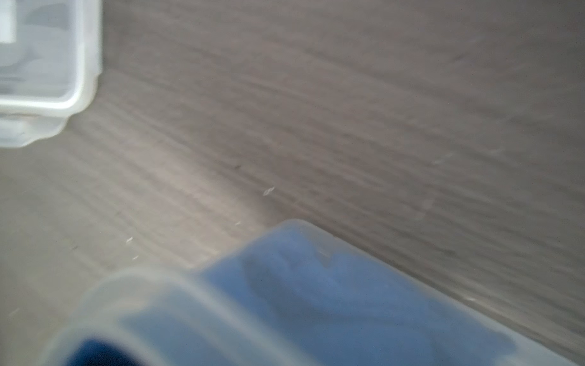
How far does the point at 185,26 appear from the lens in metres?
0.137

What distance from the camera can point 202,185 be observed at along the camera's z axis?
14.0 centimetres

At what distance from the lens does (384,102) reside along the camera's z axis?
0.379ft

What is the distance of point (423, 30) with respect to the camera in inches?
4.37

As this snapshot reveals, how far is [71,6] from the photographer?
146 millimetres

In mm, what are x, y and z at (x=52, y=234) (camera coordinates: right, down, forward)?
(-207, 42, 173)

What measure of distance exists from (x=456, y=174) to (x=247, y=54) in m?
0.130

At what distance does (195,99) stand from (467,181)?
16.1 centimetres

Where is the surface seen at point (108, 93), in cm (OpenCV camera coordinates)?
(-13.6, -6.2, 15.1)

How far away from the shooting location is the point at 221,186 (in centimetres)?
13.8

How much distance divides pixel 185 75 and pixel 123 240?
124mm

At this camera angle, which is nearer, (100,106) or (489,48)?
(489,48)

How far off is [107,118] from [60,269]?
0.431ft

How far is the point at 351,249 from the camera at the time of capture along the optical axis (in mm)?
122

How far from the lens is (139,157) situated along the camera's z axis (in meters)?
0.150

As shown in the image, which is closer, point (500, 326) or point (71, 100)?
point (500, 326)

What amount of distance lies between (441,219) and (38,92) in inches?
11.52

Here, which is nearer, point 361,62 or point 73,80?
point 361,62

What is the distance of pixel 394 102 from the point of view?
115 mm

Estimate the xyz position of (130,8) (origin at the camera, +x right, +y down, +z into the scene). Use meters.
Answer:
(-0.112, -0.113, 0.144)

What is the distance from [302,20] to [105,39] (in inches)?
5.69
